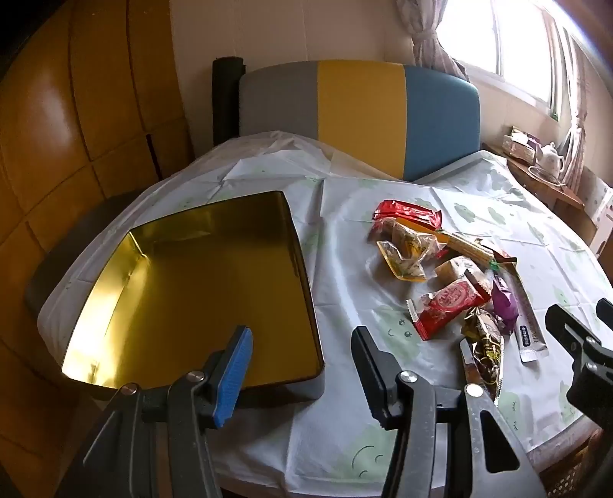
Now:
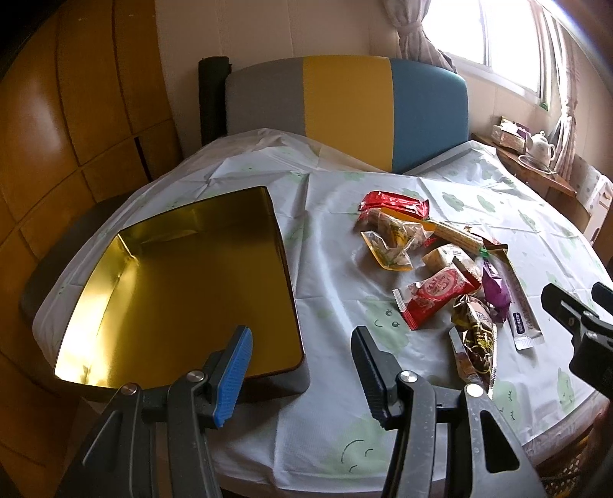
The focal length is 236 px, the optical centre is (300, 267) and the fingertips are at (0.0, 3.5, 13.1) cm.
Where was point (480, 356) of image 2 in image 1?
[488, 368]
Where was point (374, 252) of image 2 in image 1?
[388, 262]
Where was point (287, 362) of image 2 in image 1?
[305, 371]
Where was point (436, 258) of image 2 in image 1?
[448, 270]
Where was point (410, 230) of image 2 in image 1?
[424, 241]
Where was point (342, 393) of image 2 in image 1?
[355, 400]
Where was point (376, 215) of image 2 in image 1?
[390, 225]
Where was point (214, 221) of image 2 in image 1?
[228, 223]
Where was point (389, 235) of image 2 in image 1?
[403, 245]
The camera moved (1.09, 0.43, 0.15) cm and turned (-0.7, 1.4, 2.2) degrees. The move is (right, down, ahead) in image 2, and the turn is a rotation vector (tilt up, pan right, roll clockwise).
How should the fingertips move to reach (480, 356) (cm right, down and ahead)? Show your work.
In image 1: (488, 368)
Lens distortion: too large to triangulate
Depth by eye: about 13.9 cm
Right of the camera: about 14.5 cm
Down from the camera: about 7.2 cm
From the fingertips = (right, down, depth) - fingertips = (14.5, 7.2, 13.9) - (0.0, 3.5, 13.1) = (14.5, 3.7, 0.8) cm
Between the fingers? no
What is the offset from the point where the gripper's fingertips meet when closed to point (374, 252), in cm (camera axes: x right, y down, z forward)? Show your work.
In image 1: (388, 262)
Lens distortion: small
Corrected for the turn = (388, 262) rotated by (0.7, -1.4, -2.2) degrees = (381, 256)
Shift in x = 381 - 374 = 7 px, too small to triangulate
Depth by eye: about 25.8 cm
Right of the camera: about 8.3 cm
Down from the camera: about -1.7 cm
From the fingertips = (right, down, depth) - fingertips = (8.3, -1.7, 25.8) - (0.0, 3.5, 13.1) = (8.3, -5.2, 12.7) cm
Between the fingers? no
